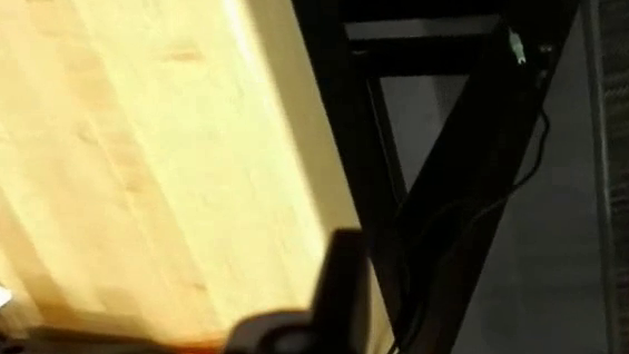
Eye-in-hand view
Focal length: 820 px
I need to know: is point 92,196 nearer the camera than the bench at 100,53 is?
nope

What depth does the camera see point 392,263 at? No need to be exact.
45 cm

By how much does the camera's distance to point 33,340 exceed its distance to point 33,85? No need to be exact.
11 cm

Please determine how far apart the bench at 100,53 and point 92,196 are. No need to be exact.
9 cm

What's the length of the vector from point 176,179 to point 33,85? No need to be exact.
8 cm

Estimate, in the real 3D scene, the distance from point 384,322 to point 392,263. No need to be exact.
3 cm

Estimate the distance between the camera and point 384,322. No need to be exact.
45 cm

